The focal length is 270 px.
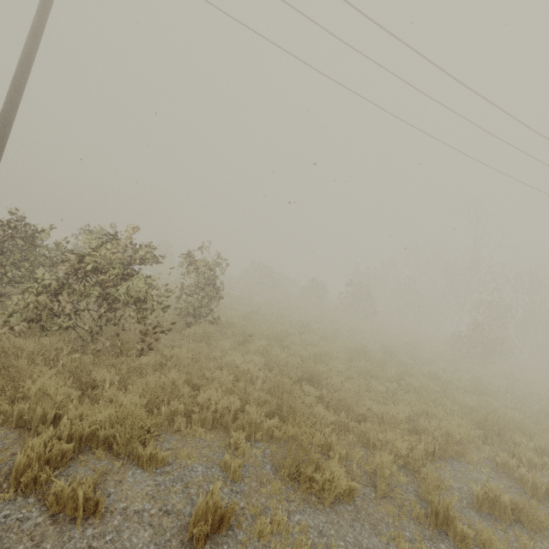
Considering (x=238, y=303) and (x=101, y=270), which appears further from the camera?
(x=238, y=303)

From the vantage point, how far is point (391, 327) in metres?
23.6

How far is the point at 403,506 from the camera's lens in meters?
3.91

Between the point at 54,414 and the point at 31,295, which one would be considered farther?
the point at 31,295

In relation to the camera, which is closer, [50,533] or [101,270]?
[50,533]

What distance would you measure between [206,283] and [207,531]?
7359 mm

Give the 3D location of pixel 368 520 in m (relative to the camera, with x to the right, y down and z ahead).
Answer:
(1.21, 3.15, 3.52)

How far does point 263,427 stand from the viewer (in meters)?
4.69

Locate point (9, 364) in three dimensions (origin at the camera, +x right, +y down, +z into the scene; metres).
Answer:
(-4.13, 1.40, 4.29)

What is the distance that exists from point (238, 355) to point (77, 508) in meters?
5.17

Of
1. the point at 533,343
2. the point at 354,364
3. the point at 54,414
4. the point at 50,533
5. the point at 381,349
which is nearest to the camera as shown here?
the point at 50,533

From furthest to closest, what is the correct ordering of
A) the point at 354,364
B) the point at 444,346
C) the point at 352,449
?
1. the point at 444,346
2. the point at 354,364
3. the point at 352,449

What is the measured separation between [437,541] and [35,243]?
31.7ft

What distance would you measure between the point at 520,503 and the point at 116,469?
18.9 feet

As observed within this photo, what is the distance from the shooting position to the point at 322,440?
15.6ft

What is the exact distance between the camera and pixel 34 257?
665 centimetres

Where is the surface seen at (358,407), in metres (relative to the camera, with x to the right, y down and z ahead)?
(2.03, 3.21, 6.60)

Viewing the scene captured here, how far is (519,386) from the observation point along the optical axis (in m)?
12.5

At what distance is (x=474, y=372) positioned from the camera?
1363 cm

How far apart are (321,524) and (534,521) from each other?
3421 mm

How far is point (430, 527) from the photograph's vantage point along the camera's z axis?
3.66 m

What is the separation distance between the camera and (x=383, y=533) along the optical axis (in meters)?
3.39
